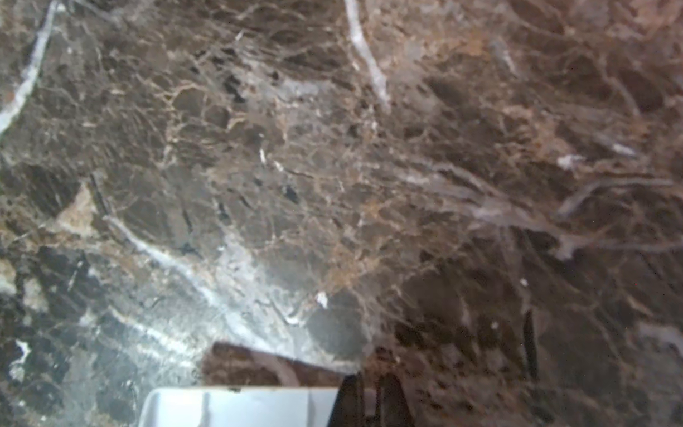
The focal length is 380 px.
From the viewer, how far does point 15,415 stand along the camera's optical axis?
0.13m

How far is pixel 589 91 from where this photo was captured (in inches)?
3.33

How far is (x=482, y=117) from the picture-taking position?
91 millimetres

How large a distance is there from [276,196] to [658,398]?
0.10 m

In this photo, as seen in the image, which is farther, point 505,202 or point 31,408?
point 31,408

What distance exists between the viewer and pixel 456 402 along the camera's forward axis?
98 mm

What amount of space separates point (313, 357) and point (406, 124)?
0.06 m

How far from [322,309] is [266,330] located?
0.02 meters

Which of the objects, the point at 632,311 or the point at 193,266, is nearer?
the point at 632,311

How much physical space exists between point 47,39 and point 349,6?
94 mm

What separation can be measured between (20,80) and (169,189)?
60 millimetres

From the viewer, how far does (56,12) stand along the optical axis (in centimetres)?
11.6

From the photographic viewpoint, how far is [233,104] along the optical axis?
4.16 inches

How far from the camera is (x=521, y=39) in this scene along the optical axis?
87 millimetres

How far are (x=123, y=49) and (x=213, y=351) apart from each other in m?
0.09

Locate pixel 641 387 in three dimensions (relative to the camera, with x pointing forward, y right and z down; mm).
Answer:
(88, 72, 39)

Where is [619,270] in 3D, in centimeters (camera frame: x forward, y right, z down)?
(8.7, 6.7, 1.3)

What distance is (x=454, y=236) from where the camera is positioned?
0.10 m

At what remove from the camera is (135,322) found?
0.12 metres

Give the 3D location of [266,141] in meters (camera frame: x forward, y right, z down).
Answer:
(0.104, -0.020, -0.019)

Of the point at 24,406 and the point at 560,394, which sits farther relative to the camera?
the point at 24,406
